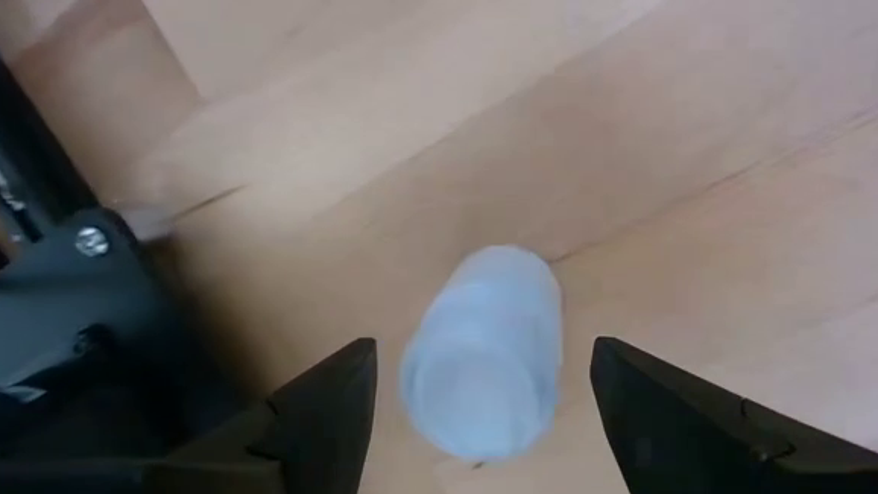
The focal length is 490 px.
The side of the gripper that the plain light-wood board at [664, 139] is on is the right.
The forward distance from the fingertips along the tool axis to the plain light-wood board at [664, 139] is 0.04 meters.
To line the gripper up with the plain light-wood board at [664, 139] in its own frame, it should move 0.05 meters right and 0.05 meters up.
